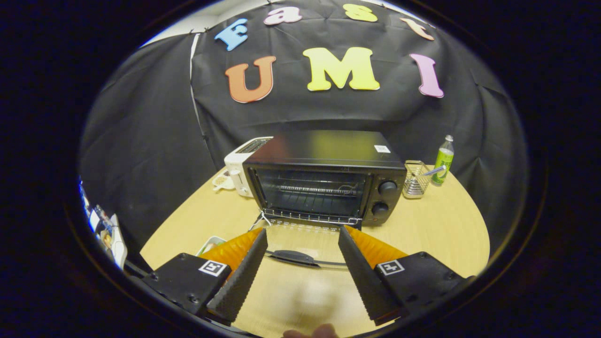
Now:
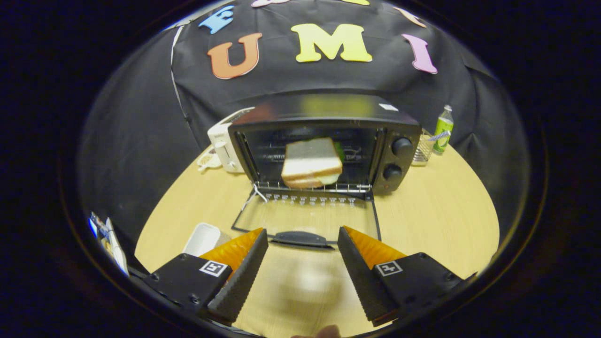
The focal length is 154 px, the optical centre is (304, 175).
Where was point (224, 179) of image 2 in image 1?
[236, 200]
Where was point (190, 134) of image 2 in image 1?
[207, 152]
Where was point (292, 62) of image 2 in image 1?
[304, 90]
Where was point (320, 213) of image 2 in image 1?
[315, 238]
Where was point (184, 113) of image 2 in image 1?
[202, 131]
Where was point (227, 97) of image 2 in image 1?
[243, 121]
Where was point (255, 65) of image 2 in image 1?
[270, 91]
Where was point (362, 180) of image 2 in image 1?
[355, 213]
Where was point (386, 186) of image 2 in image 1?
[375, 219]
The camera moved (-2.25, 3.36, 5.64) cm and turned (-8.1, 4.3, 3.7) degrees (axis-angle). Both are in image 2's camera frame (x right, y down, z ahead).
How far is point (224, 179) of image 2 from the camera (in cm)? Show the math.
Match in image 1: (236, 200)
Lens distortion: too large to triangulate
Depth by eye ≈ 42.2 cm
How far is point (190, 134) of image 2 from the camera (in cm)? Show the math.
Match in image 1: (207, 152)
Lens distortion: too large to triangulate
Depth by eye ≈ 73.1 cm
